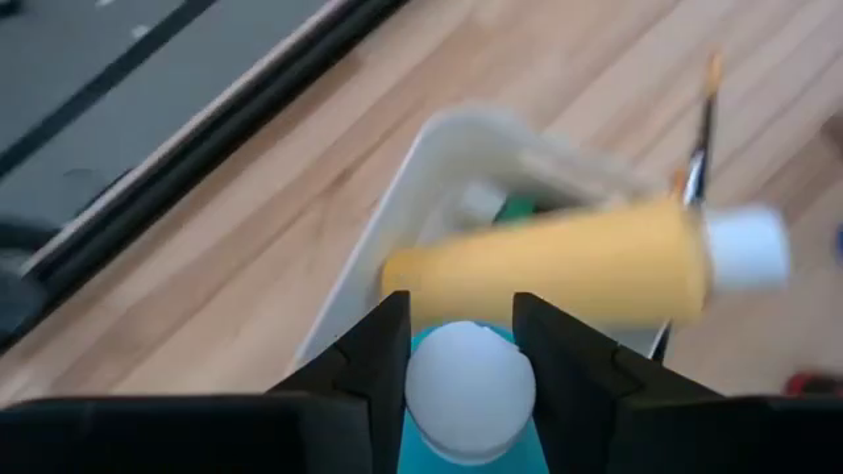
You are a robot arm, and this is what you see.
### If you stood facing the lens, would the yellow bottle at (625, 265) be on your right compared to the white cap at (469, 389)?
no

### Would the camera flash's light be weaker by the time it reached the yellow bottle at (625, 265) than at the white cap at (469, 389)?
yes

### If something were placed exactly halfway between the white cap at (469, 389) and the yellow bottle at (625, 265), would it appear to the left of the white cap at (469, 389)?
no

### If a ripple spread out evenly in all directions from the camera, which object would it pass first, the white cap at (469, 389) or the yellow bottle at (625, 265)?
the white cap

